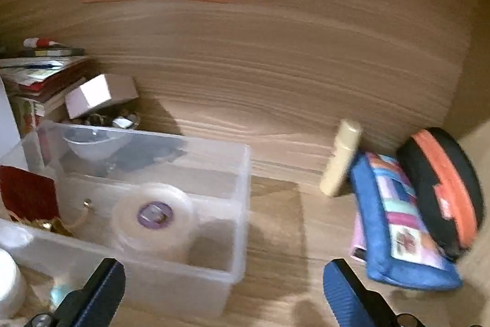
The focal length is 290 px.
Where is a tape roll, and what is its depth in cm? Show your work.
Location: (156, 217)
Endpoints: (112, 214), (197, 226)
Apparent size = √((197 - 112)² + (226 - 214)²) = 86 px
True size ≈ 6.6 cm
Distance from the camera = focal length · true size / apparent size = 290 · 6.6 / 86 = 22.3 cm
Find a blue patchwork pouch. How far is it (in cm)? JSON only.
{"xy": [398, 228], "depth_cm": 22.7}
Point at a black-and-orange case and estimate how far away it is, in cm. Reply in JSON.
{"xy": [444, 187], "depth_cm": 20.9}
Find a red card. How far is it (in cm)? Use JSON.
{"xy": [27, 191], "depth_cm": 24.1}
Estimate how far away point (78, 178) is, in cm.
33.1
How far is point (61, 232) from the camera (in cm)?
23.3
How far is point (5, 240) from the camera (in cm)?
19.2
